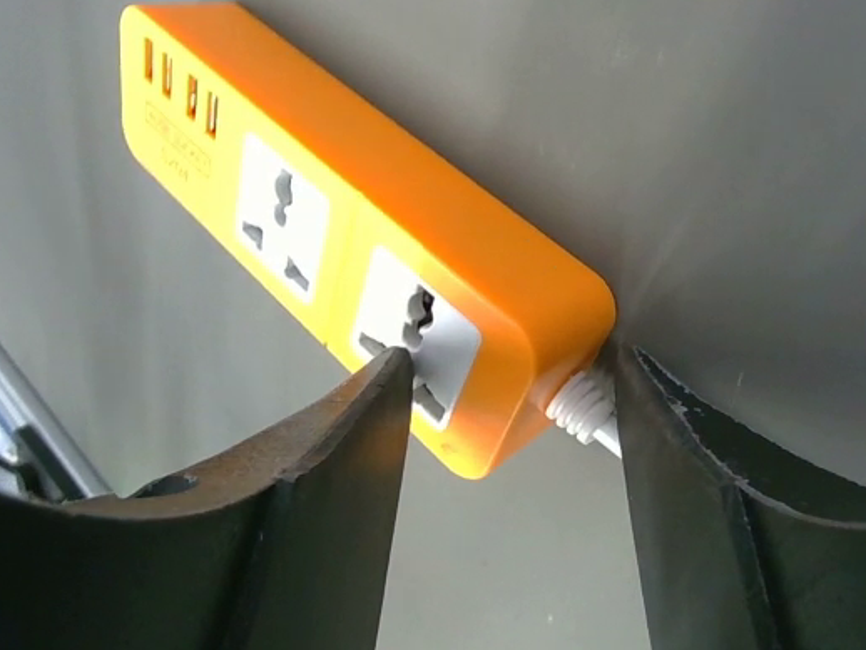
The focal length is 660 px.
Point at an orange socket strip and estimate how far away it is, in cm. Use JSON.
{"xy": [368, 236], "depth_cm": 14.3}
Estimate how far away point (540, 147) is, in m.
0.147
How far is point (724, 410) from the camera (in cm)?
13.9
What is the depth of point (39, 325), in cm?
42.4
